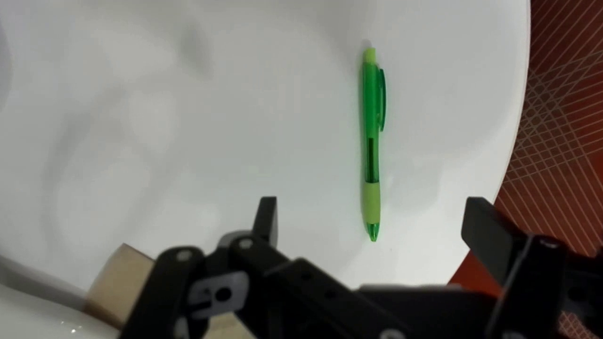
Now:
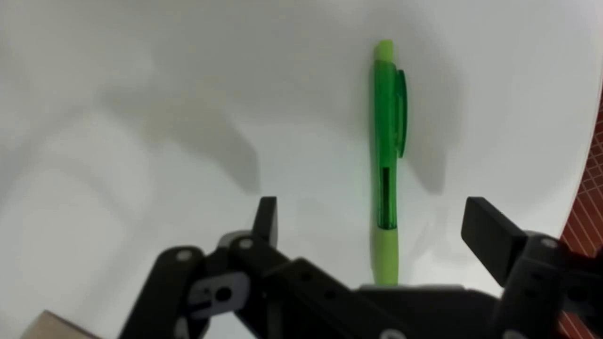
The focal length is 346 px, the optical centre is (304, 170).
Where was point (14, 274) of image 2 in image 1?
[105, 216]
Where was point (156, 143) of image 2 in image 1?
[208, 121]
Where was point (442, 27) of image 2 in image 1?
[409, 38]
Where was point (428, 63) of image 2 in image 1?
[400, 64]
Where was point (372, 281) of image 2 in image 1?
[361, 222]
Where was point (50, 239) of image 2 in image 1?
[131, 190]
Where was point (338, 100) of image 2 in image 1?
[337, 90]
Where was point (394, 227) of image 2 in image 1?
[377, 181]
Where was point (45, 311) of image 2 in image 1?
[123, 244]
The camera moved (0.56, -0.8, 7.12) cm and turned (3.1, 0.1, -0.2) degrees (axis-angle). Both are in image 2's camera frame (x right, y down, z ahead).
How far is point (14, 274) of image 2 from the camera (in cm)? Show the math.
Match in image 1: (105, 216)
Lens distortion: small
Corrected for the turn = (105, 216) rotated by (-3.1, -0.1, 0.2) degrees = (102, 235)
Shift in x = 102 - 14 = 88 px
Pixels from centre = 102 - 304 = -202 px
Depth = (focal length × move right - pixels from centre × move ahead) / shift = (346 × 0.56 - (-202) × 7.12) / 88 = (193.76 - (-1438.24)) / 88 = 1632 / 88 = 18.5 cm
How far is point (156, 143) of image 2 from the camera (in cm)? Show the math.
Match in image 1: (208, 121)
Lens distortion: small
Corrected for the turn = (208, 121) rotated by (-3.1, -0.1, 0.2) degrees = (208, 140)
Shift in x = 208 - 156 = 52 px
Pixels from centre = 208 - 304 = -96 px
Depth = (focal length × move right - pixels from centre × move ahead) / shift = (346 × 0.56 - (-96) × 7.12) / 52 = (193.76 - (-683.52)) / 52 = 877.28 / 52 = 16.9 cm
